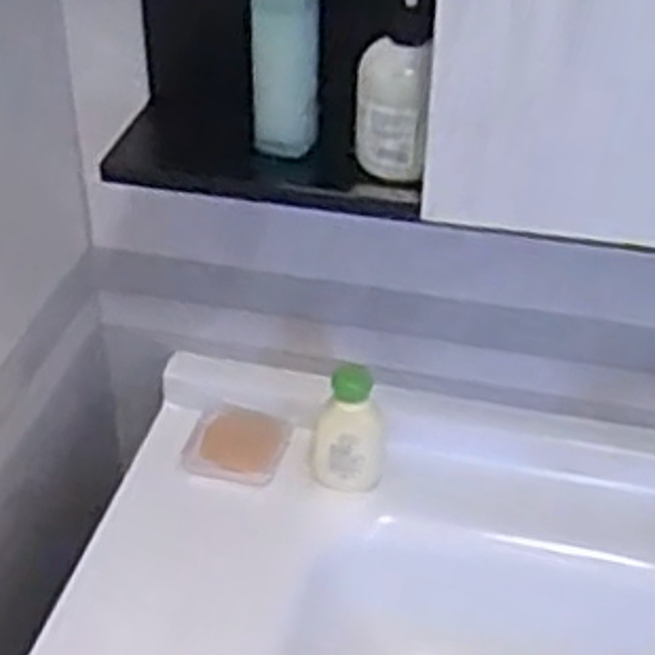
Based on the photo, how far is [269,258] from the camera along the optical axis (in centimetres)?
108.1

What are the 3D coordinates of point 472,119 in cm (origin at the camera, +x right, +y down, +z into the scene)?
(8.8, -12.6, 76.6)

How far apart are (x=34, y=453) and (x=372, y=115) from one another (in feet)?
1.323

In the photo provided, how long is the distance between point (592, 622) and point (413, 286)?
337 mm

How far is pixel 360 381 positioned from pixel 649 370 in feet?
0.821

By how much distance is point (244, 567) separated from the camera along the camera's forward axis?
3.196 feet

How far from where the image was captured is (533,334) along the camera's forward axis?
40.79 inches

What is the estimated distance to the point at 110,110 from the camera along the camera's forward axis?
3.307 ft

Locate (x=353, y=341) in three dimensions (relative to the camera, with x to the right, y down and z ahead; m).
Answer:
(0.023, 0.014, 1.100)

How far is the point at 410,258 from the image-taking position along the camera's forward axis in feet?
3.429

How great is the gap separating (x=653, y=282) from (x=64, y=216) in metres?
0.479

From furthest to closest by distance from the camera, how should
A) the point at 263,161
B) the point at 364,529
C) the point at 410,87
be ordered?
the point at 364,529 > the point at 263,161 > the point at 410,87

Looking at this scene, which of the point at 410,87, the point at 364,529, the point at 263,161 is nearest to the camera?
the point at 410,87

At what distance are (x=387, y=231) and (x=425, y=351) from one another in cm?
11.5

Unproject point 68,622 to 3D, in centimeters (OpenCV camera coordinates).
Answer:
(-20.0, 22.7, 90.2)

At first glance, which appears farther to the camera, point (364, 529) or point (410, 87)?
point (364, 529)

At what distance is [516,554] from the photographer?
1.065 meters

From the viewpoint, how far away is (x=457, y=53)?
746 millimetres

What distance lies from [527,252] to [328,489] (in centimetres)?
25.9

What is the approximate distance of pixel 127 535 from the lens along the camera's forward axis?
97.5cm

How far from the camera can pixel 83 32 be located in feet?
3.181

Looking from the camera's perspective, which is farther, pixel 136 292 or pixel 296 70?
pixel 136 292
